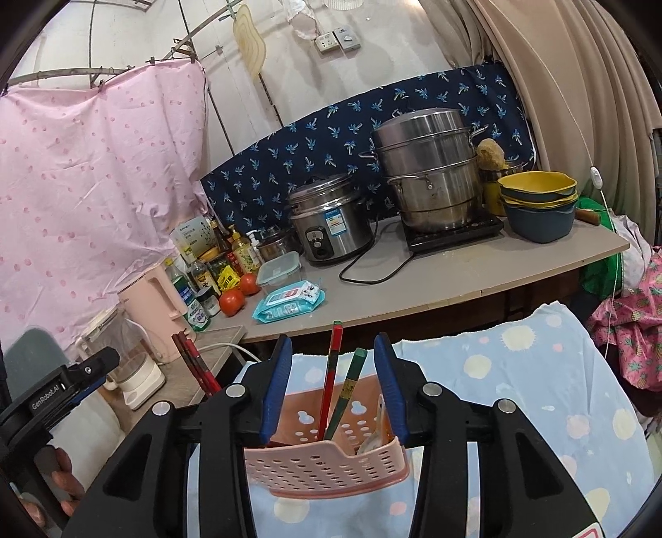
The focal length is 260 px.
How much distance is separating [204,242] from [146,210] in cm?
31.8

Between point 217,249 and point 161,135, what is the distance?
57.8 cm

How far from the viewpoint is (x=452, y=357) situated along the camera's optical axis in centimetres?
36.4

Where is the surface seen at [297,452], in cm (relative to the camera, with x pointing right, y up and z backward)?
(-3.0, -14.8, -17.9)

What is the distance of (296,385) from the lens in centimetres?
42.8

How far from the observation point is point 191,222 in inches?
40.09

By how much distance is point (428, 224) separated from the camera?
64.1 cm

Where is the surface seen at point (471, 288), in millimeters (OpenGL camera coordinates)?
(279, -22, -463)

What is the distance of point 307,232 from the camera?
784 mm

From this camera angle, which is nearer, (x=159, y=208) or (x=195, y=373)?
(x=195, y=373)

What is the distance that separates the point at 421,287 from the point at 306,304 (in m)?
0.27

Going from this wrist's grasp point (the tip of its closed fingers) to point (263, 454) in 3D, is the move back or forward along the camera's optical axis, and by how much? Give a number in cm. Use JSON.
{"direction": "forward", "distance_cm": 5.2}

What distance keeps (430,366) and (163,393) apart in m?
0.57

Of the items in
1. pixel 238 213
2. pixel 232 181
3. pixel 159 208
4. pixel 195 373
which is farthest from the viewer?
pixel 238 213

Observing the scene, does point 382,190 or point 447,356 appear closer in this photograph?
point 447,356

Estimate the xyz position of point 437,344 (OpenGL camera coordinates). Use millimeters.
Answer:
(180, -114, -404)

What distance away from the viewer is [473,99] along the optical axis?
67.9cm

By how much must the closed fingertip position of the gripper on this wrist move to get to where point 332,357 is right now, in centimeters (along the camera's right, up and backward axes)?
(-0.2, -2.8, -7.4)

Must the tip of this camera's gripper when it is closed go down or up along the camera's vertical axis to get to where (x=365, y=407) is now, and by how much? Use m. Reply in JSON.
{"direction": "down", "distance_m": 0.098}

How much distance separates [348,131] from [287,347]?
3.119ft

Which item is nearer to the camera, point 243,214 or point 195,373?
point 195,373

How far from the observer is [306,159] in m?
0.94

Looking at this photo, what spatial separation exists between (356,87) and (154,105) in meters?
0.86

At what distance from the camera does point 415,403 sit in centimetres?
7.3

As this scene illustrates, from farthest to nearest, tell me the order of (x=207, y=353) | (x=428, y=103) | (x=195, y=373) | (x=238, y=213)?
(x=238, y=213) > (x=428, y=103) > (x=207, y=353) > (x=195, y=373)

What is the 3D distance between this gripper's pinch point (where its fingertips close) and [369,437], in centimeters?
20.0

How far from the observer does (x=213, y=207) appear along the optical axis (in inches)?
44.38
